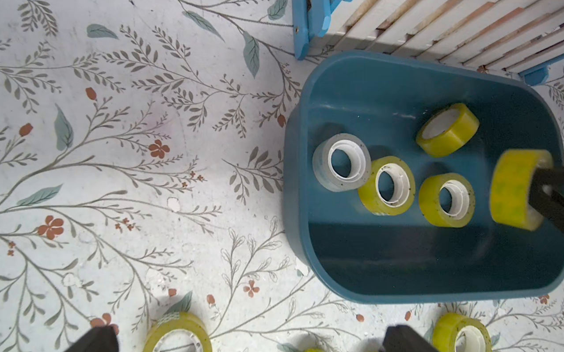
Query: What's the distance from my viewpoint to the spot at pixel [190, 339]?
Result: Looks like 9 inches.
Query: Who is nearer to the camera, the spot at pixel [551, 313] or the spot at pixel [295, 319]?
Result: The spot at pixel [295, 319] is nearer the lens.
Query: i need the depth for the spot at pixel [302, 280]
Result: Estimated at 10 inches.
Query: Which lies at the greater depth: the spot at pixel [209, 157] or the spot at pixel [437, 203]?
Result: I'd go with the spot at pixel [437, 203].
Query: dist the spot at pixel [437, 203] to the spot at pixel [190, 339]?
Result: The distance is about 9 inches.
